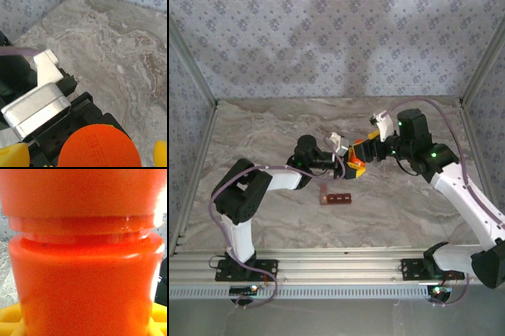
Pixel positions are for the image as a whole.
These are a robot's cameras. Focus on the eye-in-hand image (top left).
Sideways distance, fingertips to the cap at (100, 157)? 0.5 centimetres right
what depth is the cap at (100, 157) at 10.0 centimetres
